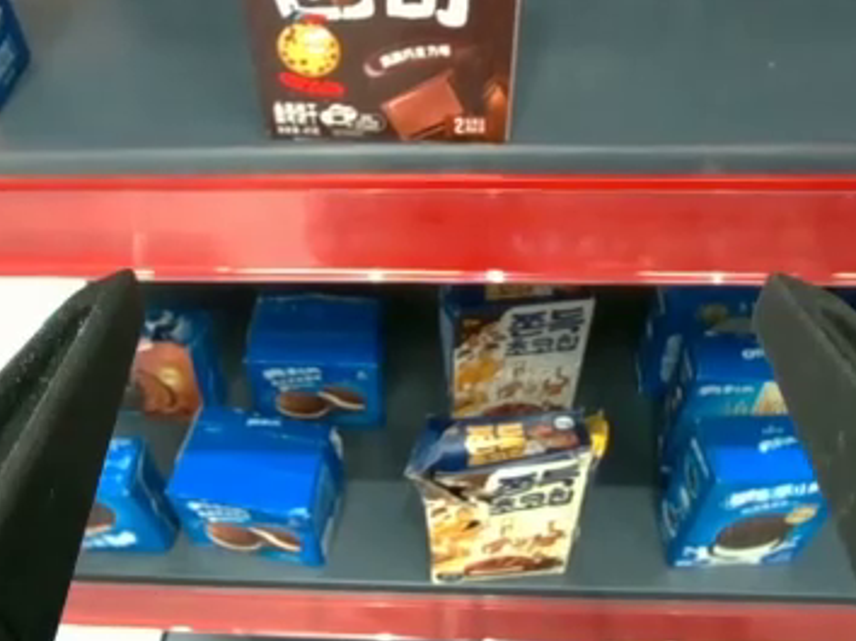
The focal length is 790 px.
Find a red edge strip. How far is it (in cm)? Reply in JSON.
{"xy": [465, 620], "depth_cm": 57.0}
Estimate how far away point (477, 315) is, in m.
0.549
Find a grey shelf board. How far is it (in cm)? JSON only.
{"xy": [799, 35], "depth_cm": 31.5}
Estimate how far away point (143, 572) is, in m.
0.572
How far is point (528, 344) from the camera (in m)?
0.578
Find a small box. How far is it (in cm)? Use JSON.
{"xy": [315, 335], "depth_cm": 61.2}
